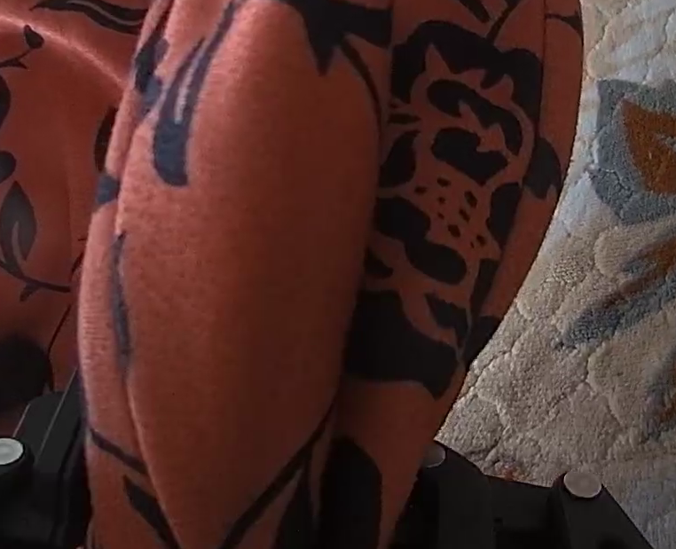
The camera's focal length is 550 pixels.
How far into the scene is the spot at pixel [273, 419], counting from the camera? Approximately 64 millimeters
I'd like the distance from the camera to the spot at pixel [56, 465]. Approximately 77 millimeters
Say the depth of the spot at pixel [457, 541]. Approximately 74 millimeters
